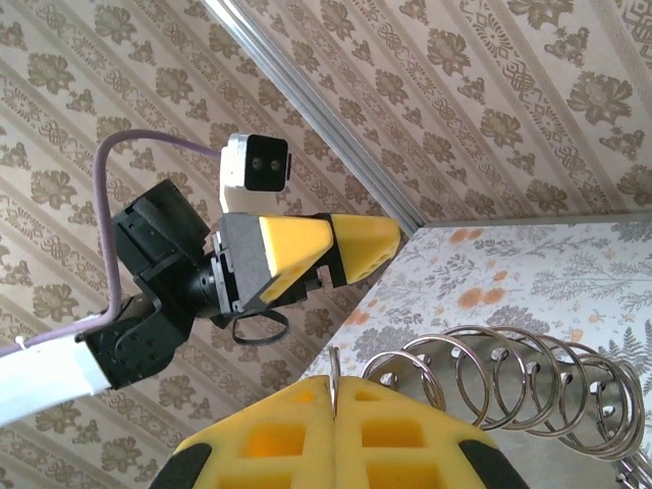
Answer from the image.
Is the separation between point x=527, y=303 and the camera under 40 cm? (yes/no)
No
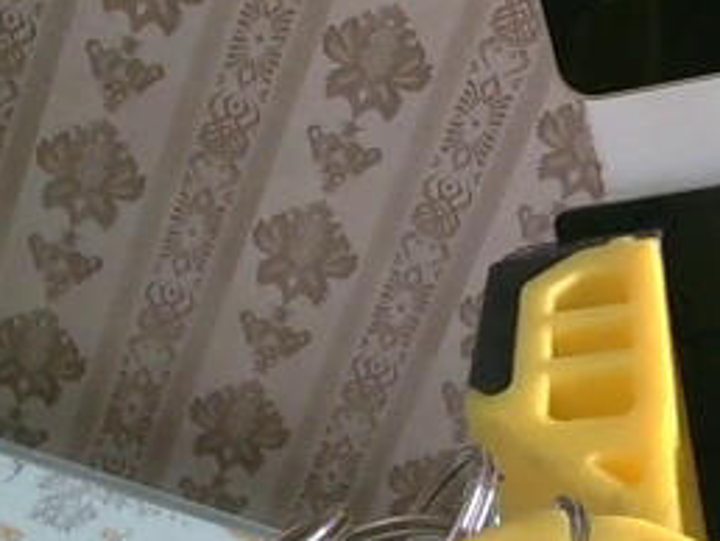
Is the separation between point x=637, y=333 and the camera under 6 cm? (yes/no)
No
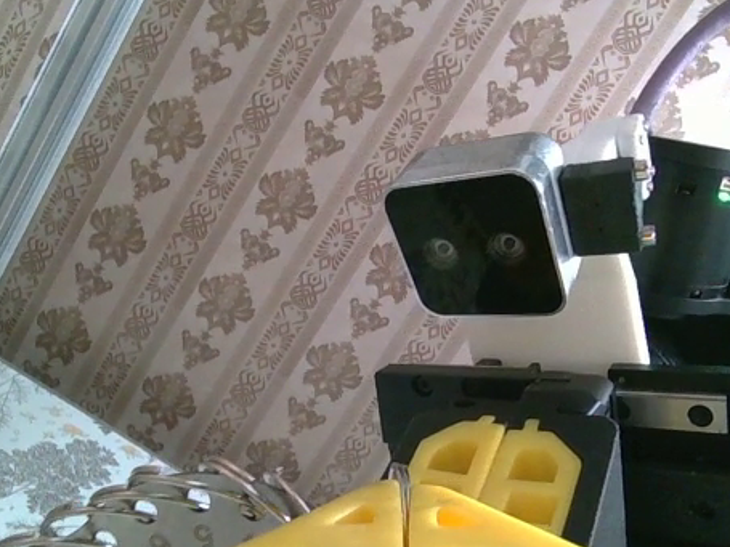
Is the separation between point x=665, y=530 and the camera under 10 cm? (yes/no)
No
